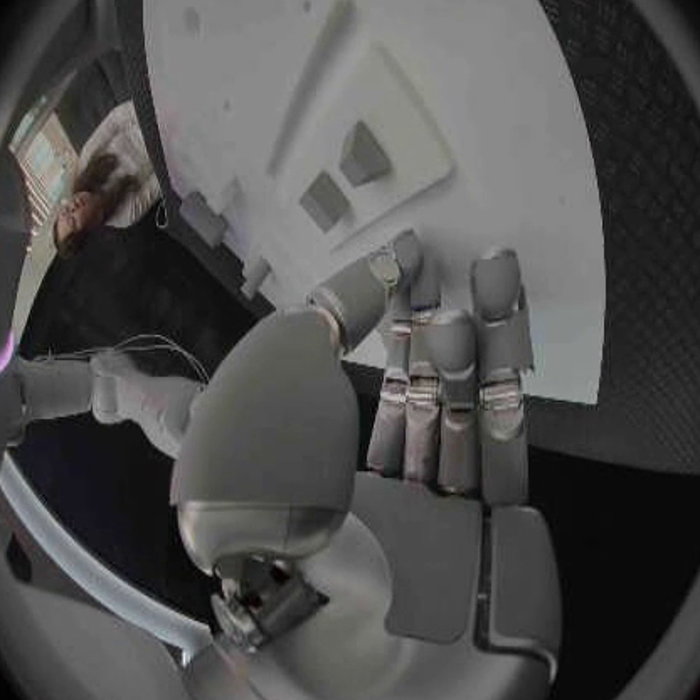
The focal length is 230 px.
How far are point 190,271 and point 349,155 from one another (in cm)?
80.8

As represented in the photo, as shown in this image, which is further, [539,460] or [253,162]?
[539,460]

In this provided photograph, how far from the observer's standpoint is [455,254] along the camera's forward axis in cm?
11.1

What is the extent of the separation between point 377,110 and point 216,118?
123 millimetres

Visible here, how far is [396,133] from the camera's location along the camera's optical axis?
0.07 meters

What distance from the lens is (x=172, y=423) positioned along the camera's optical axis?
313 millimetres

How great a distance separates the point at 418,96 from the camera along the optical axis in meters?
0.06

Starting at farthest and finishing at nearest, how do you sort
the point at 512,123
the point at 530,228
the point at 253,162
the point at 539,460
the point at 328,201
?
1. the point at 539,460
2. the point at 253,162
3. the point at 328,201
4. the point at 530,228
5. the point at 512,123

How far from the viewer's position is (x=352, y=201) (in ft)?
0.37

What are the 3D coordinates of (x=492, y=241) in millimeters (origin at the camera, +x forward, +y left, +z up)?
(91, -68, 42)

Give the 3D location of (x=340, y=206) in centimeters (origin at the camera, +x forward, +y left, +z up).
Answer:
(11.1, 0.5, 6.1)

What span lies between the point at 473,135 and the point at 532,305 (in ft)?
0.27

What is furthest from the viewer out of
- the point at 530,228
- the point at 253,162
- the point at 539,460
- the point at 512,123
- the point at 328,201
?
the point at 539,460

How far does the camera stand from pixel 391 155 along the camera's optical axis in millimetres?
81

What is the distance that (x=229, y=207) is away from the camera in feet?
0.69

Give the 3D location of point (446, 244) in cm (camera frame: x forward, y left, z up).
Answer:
(10.9, -5.2, 4.5)

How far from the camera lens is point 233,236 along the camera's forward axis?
0.866 feet

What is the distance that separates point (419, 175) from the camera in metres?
0.08

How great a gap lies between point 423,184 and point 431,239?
3.4 centimetres

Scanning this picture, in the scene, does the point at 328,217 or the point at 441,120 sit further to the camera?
the point at 328,217

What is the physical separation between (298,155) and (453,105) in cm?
8.3

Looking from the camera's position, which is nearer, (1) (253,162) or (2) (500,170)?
(2) (500,170)

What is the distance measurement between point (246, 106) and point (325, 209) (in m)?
0.07
